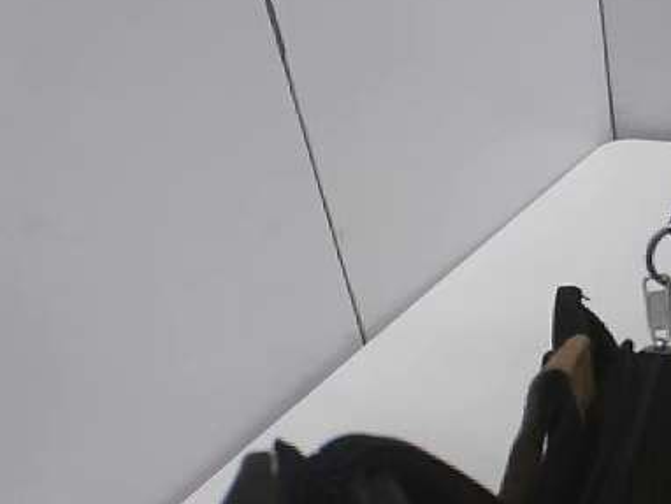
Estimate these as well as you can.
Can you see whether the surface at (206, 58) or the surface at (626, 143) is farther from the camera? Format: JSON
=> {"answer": "surface at (626, 143)"}
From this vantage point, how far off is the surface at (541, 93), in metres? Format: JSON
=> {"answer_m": 0.886}
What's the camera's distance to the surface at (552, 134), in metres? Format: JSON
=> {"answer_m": 0.911}
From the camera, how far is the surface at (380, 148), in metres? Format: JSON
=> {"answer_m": 0.734}
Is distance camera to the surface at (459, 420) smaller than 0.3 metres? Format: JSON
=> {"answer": false}
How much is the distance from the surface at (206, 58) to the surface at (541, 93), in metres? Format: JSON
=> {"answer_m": 0.414}
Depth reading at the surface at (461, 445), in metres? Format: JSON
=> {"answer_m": 0.609}
